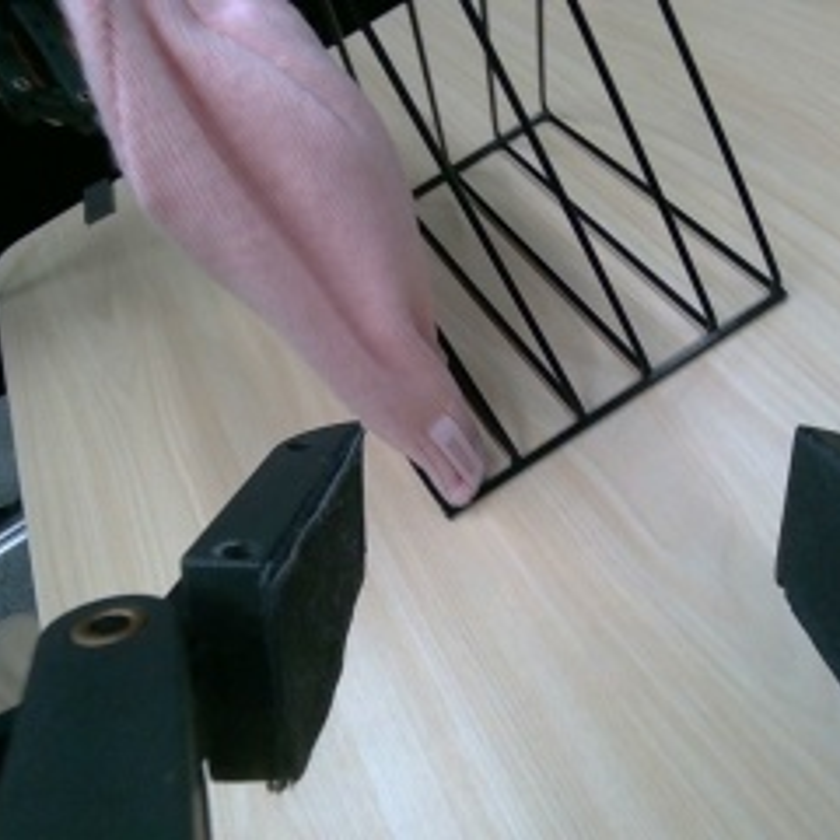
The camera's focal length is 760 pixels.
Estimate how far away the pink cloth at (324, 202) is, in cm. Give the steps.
Physical size ≈ 6.0 cm
Opposite edges: (226, 282), (390, 150)
Apparent size = sqrt((390 - 226)^2 + (282 - 150)^2) = 211 px
Depth = focal length * physical size / apparent size = 760 * 6.0 / 211 = 21.6 cm
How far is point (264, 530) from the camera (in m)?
0.07
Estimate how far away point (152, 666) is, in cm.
6.1
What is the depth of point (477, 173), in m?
0.41
